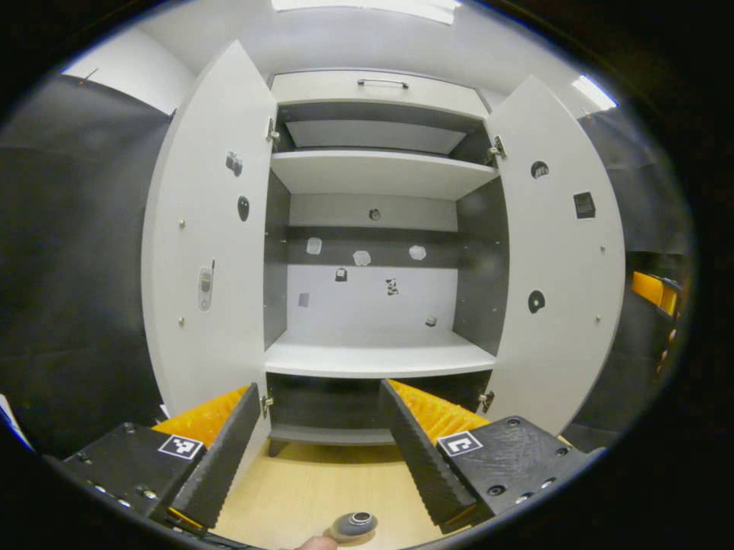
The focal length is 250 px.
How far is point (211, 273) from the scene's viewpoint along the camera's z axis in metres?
0.211

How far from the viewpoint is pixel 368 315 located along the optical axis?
643mm

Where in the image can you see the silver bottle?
(355, 525)

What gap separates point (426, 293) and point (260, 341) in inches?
17.95

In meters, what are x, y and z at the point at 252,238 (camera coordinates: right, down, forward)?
(-0.161, -0.060, 0.317)

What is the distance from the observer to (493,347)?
1.413 feet

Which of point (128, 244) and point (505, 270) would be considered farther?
point (128, 244)

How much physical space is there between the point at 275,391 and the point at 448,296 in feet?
1.721

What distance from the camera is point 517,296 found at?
37.2 centimetres

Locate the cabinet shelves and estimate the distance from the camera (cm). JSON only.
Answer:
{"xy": [378, 174], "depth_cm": 48.6}

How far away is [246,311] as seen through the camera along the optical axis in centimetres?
30.0

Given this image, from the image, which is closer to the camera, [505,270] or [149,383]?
[505,270]

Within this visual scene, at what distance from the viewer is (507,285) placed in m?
0.413

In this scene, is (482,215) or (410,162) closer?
(410,162)

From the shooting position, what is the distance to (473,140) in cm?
47.2

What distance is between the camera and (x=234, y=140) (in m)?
0.223

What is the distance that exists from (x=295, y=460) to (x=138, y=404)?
686 mm

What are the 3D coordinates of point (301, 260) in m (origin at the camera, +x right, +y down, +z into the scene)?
(-0.167, -0.044, 0.611)

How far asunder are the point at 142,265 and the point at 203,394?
0.159 meters
